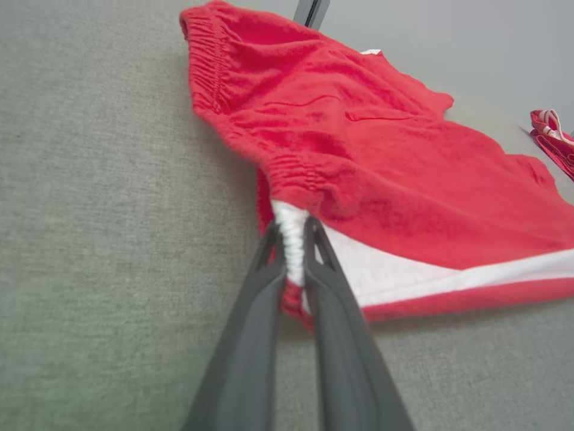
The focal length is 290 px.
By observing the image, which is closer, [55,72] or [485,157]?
[55,72]

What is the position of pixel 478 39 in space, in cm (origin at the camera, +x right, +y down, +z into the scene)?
(49.5, -45.6, 69.8)

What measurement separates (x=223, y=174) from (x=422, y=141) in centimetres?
16.6

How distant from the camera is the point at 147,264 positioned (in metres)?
0.12

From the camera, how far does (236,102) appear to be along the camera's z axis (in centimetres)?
17.8

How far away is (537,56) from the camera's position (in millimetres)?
746

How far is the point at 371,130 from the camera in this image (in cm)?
21.3

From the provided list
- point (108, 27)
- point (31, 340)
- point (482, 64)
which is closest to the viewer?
point (31, 340)

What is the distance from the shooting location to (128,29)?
20.7 cm

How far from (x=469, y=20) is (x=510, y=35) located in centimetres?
14.0

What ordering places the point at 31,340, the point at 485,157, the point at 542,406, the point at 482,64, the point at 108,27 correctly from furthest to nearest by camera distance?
the point at 482,64
the point at 485,157
the point at 108,27
the point at 542,406
the point at 31,340

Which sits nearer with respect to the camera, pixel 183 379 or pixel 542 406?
pixel 183 379

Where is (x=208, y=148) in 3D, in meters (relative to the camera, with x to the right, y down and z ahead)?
(-0.041, -0.036, 0.157)

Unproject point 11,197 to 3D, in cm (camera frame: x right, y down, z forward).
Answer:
(-10.3, -0.7, 11.1)

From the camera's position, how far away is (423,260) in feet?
0.49

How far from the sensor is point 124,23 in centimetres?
21.3

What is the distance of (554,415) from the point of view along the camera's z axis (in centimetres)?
13.6

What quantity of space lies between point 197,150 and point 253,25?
10.8cm

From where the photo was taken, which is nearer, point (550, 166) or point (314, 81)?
point (314, 81)

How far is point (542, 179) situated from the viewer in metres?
0.28

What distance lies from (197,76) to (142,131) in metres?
0.04

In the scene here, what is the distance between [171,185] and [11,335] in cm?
7.6

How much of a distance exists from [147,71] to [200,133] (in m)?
0.06
